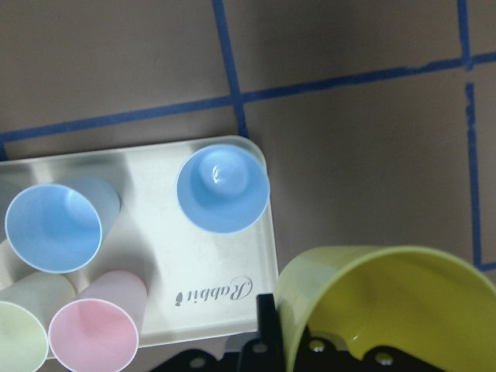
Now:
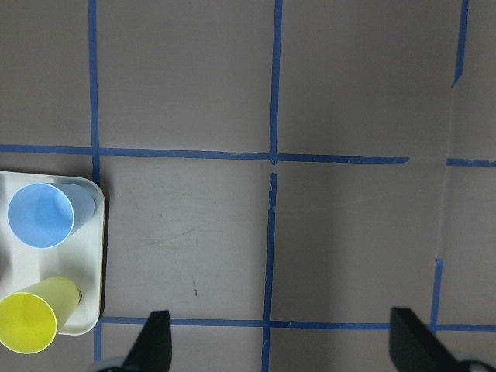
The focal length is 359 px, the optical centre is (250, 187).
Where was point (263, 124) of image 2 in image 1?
[449, 18]
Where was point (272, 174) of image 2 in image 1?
[467, 85]
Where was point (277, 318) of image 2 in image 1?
[486, 263]
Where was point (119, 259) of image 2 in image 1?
[287, 232]
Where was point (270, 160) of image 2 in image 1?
[462, 66]
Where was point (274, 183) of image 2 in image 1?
[471, 95]
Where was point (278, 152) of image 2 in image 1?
[472, 53]
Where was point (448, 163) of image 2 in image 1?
out of view
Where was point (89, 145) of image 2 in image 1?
[227, 92]
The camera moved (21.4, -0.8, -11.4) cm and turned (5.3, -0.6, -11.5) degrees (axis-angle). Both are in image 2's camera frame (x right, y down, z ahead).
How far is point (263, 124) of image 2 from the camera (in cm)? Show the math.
In image 1: (449, 18)
Lens distortion: small
With the camera's turn undone = (449, 18) rotated by (-5.3, 0.6, 11.5) degrees = (473, 97)
Shift in x = 473 - 263 = 210 px
Pixels from centre = 473 - 250 = 223 px
Depth = (focal length * move right - pixels from centre * move ahead) / shift = (359 * 21.4 - 223 * (-11.4)) / 210 = (7682.6 - (-2542.2)) / 210 = 10224.8 / 210 = 48.7 cm
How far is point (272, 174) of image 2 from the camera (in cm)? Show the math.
In image 1: (467, 85)
Lens distortion: small
With the camera's turn undone = (467, 85) rotated by (-5.3, 0.6, 11.5) degrees = (481, 164)
Shift in x = 481 - 272 = 209 px
Pixels from centre = 481 - 250 = 231 px
Depth = (focal length * move right - pixels from centre * move ahead) / shift = (359 * 21.4 - 231 * (-11.4)) / 209 = (7682.6 - (-2633.4)) / 209 = 10316 / 209 = 49.4 cm
